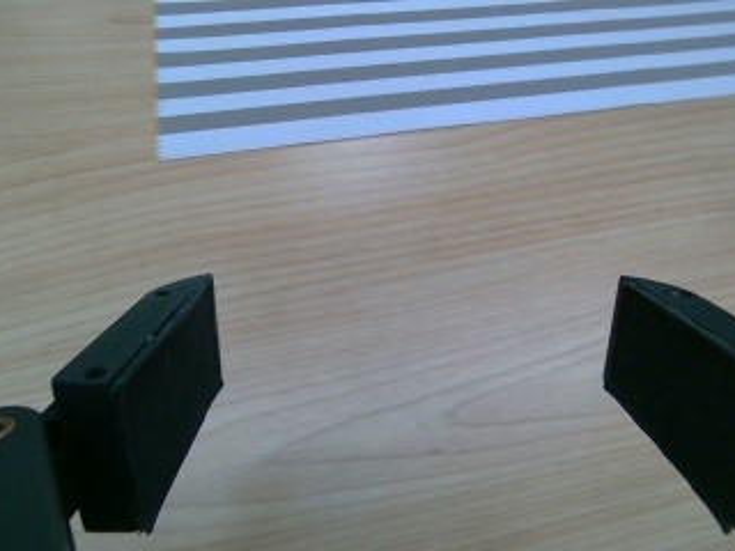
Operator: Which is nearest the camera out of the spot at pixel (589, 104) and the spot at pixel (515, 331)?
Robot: The spot at pixel (515, 331), it seems.
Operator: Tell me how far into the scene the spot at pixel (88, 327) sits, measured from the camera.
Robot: 15.3 centimetres or so.
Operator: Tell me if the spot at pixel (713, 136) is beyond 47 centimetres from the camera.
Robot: no
